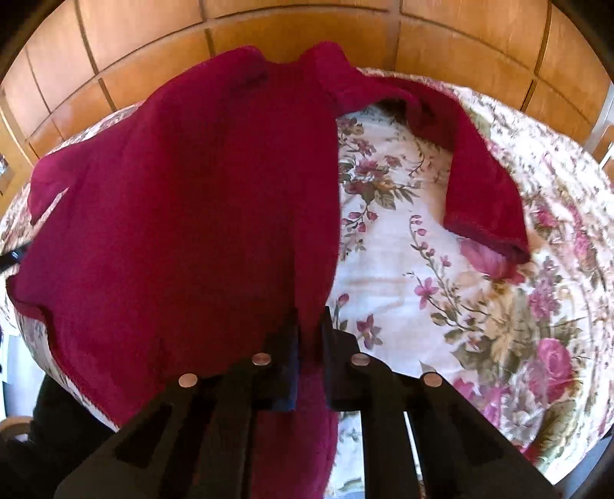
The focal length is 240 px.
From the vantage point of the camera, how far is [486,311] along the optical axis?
13.1 centimetres

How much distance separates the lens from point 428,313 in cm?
13.7

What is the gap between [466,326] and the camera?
5.06 inches

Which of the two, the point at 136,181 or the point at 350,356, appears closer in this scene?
the point at 350,356

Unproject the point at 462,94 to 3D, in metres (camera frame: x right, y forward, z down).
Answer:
(0.299, 0.298, -0.317)

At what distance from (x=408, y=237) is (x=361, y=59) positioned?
17.52 inches

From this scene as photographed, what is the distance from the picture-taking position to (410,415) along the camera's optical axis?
2.56 inches

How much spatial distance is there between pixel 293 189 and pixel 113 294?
155 millimetres

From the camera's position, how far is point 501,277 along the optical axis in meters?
0.14

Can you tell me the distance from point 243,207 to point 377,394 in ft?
0.45

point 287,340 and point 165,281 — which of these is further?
point 165,281

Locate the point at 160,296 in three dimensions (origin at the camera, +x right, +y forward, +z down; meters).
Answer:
(-0.097, 0.133, 0.025)

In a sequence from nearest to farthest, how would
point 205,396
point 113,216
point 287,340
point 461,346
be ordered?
point 205,396, point 287,340, point 461,346, point 113,216

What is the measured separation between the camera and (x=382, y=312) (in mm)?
139

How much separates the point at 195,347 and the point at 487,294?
0.664ft

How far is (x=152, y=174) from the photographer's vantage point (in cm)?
15.8

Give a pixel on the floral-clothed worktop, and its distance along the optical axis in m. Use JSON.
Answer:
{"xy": [480, 326], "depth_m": 0.127}

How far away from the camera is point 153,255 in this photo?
0.14 m
